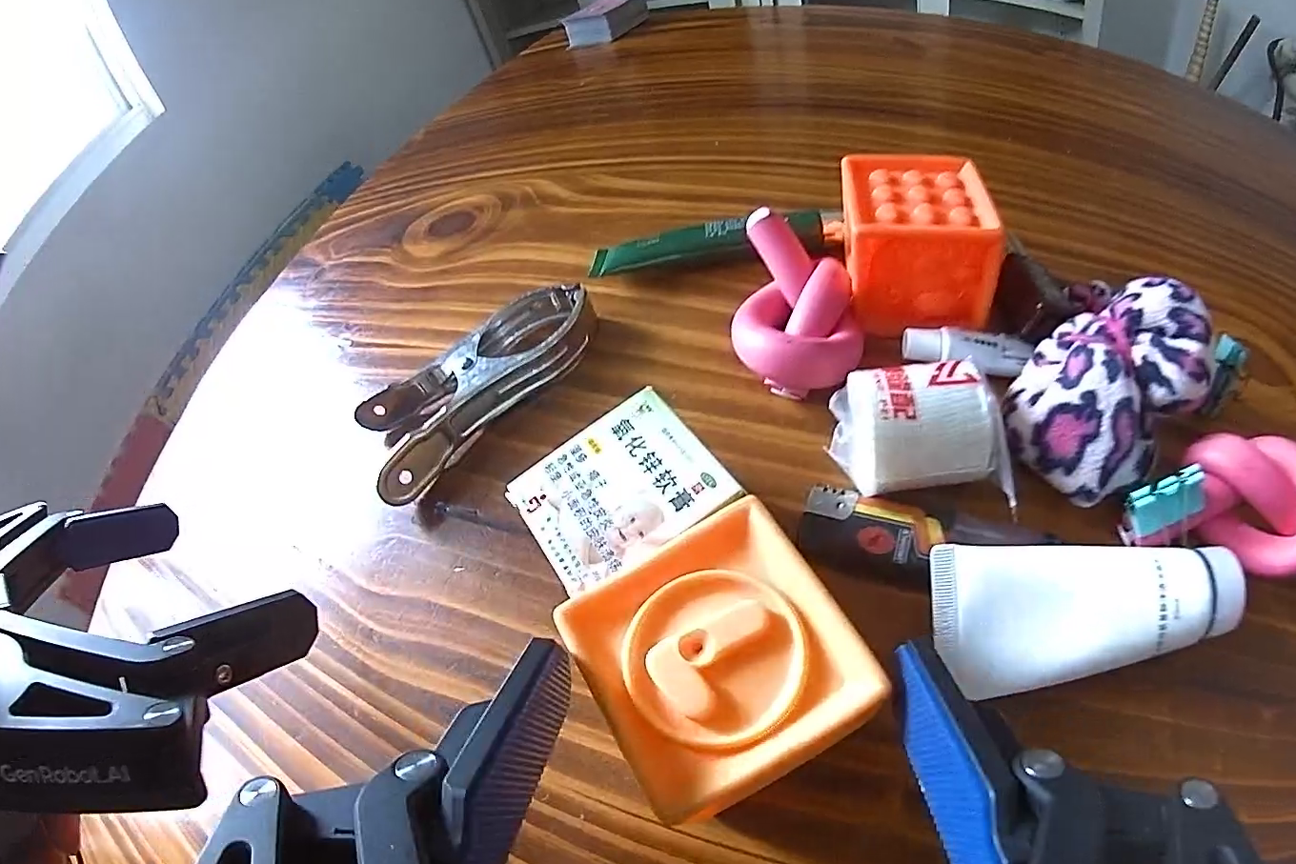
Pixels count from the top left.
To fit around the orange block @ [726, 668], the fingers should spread 5.4cm.
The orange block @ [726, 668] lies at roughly 11.6cm from the camera.
